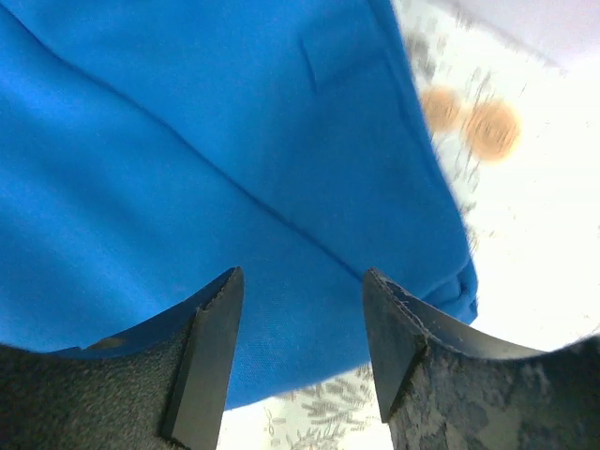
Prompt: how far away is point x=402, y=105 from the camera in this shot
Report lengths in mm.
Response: 200 mm.

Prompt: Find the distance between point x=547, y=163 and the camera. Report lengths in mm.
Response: 246 mm.

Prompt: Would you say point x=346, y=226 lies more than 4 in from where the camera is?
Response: Yes.

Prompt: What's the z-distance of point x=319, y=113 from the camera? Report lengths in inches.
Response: 7.7 in.

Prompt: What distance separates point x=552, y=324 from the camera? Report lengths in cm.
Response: 25.5 cm.

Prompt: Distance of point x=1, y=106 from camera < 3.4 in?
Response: No.

